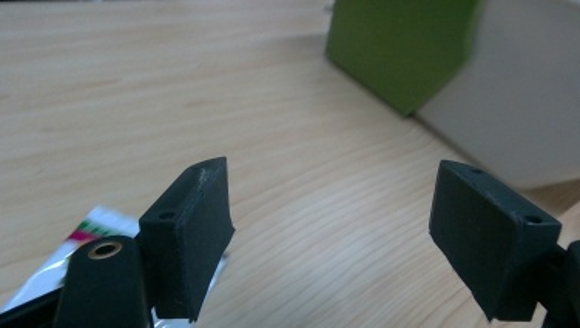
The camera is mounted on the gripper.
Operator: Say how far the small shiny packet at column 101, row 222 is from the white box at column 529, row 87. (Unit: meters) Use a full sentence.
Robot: Between the small shiny packet at column 101, row 222 and the white box at column 529, row 87, the distance is 0.247m.
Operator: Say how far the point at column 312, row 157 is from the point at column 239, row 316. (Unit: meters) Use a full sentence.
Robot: Between the point at column 312, row 157 and the point at column 239, row 316, the distance is 0.114m.
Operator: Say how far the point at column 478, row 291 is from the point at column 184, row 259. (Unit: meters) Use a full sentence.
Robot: Between the point at column 478, row 291 and the point at column 184, row 259, the distance is 0.069m.
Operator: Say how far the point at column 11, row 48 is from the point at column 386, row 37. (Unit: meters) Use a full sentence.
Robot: Between the point at column 11, row 48 and the point at column 386, row 37, the distance is 0.310m.
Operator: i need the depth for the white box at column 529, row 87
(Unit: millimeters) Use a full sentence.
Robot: The distance between the lens and the white box at column 529, row 87 is 192mm.
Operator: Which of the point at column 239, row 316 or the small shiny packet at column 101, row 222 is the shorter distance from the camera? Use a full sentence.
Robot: Of the point at column 239, row 316 and the small shiny packet at column 101, row 222, the camera is closer to the point at column 239, row 316.
